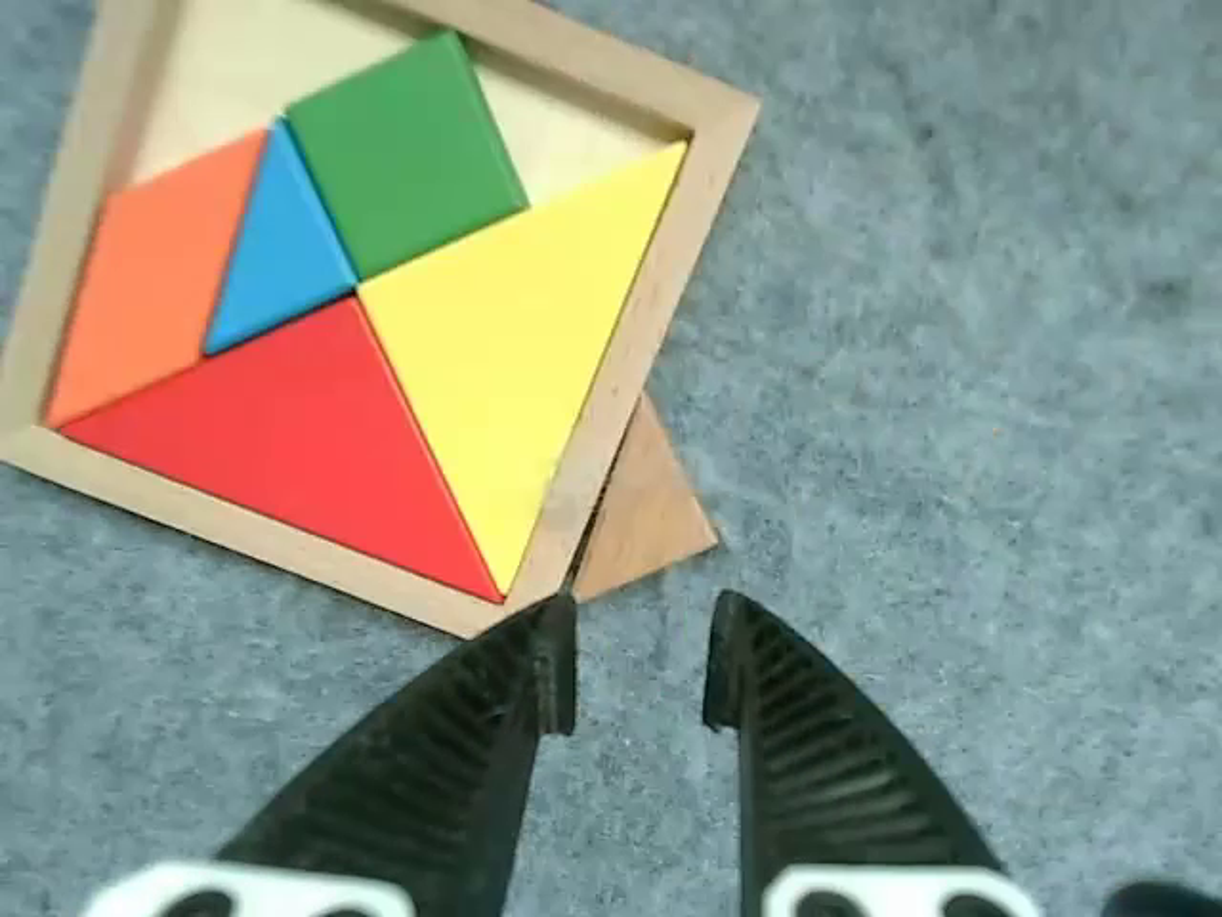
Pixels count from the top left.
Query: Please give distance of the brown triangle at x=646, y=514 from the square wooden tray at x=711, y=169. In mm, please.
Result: Close to 68 mm.
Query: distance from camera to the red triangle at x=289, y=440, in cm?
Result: Somewhere near 17.3 cm.
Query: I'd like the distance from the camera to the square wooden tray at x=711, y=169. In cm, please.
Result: About 16.2 cm.
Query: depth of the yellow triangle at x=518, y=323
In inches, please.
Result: About 6.6 in.
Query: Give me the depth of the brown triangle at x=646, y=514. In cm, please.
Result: It's roughly 17.3 cm from the lens.
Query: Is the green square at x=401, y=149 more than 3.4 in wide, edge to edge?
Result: No.
